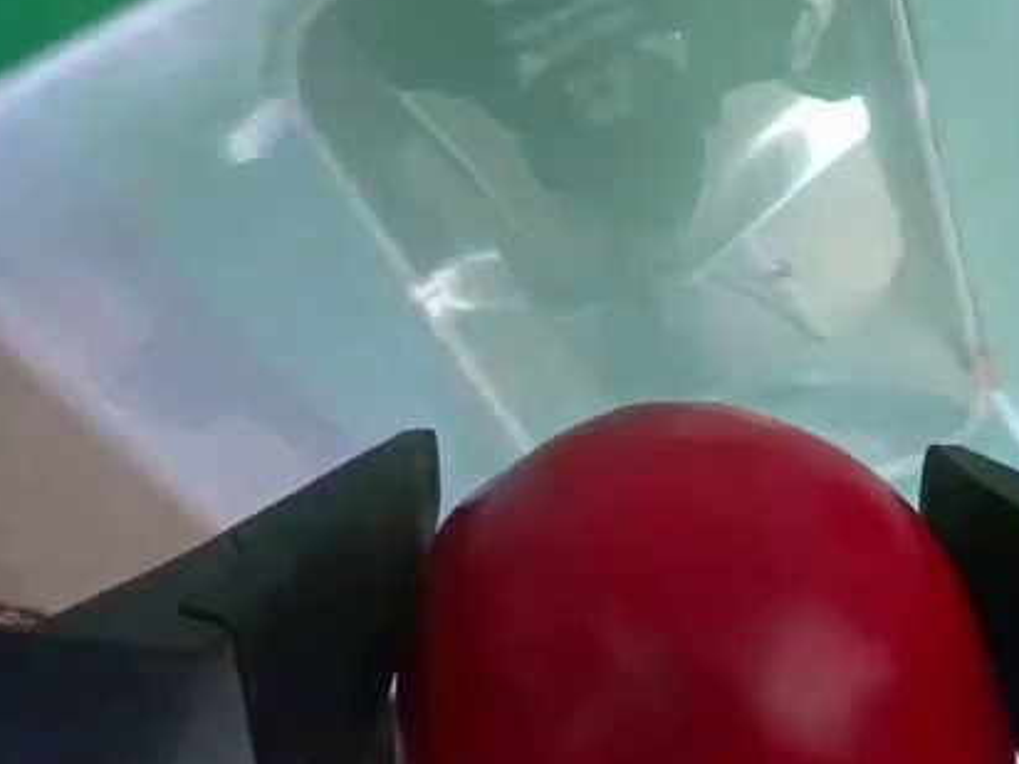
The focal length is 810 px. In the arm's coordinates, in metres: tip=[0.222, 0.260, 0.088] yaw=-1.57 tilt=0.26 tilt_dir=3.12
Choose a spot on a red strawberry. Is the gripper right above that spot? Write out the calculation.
Red strawberry: pixel (686, 587)
Spot straight below the gripper: (665, 188)
Offset right in the image: about -0.004 m
Offset up in the image: about 0.021 m (measured in the arm's xy plane; from this camera angle, the point appears below the landing spot)
Image right, in the arm's axes = (cos(yaw), sin(yaw)) = (cos(-1.57), sin(-1.57)) = (0.001, -1.000)
Image up, in the arm's axes = (-sin(yaw), cos(yaw)) = (1.000, 0.001)
Move = offset right * image right + offset up * image up = -0.004 * (0.001, -1.000) + 0.021 * (1.000, 0.001) = (0.021, 0.004) m
Target = tip + move = (0.222, 0.260) + (0.021, 0.004) = (0.243, 0.264) m
Length of the move = sqrt(0.021^2 + 0.004^2) = 0.021 m
Lined up (within 0.02 m)? 0.021 >= 0.02, so no
